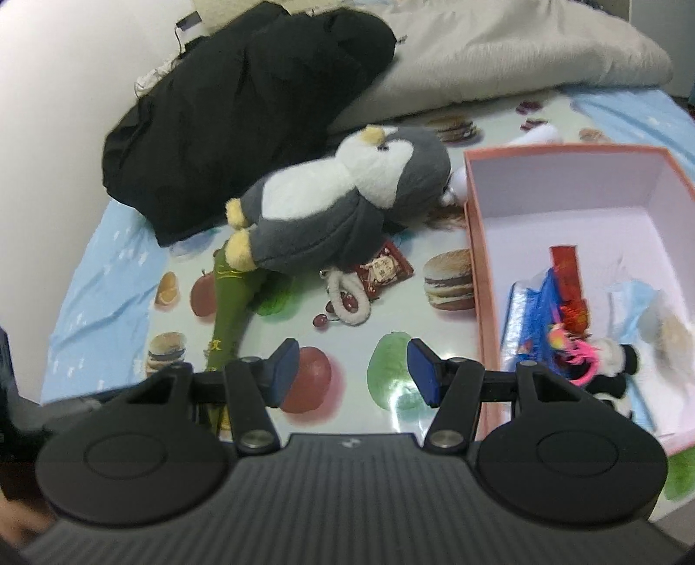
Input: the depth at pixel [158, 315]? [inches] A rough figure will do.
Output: Roughly 19 inches.
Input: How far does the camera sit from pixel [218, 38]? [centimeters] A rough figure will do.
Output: It's about 53 centimeters away.
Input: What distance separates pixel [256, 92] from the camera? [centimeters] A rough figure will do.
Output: It's roughly 48 centimeters from the lens.
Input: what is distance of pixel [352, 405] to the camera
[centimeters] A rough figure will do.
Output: Looks like 34 centimeters.
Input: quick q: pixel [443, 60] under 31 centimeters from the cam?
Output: No.
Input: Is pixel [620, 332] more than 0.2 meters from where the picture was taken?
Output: Yes.
